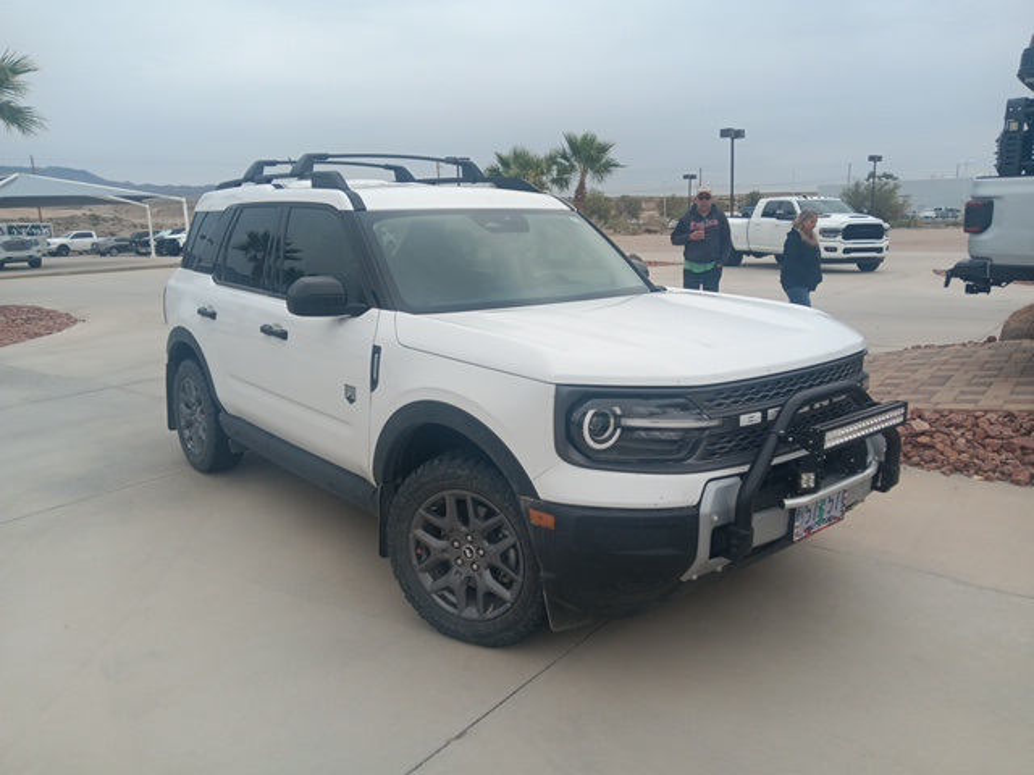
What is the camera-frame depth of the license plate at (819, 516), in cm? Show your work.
Opposite edges: (792, 527), (847, 504)
Physical size across the line of sight ≈ 19.8 cm
Apparent size = sqrt((847 - 792)^2 + (527 - 504)^2) = 60 px
Focal length ≈ 780 px
Depth = focal length * physical size / apparent size = 780 * 19.8 / 60 = 257.4 cm
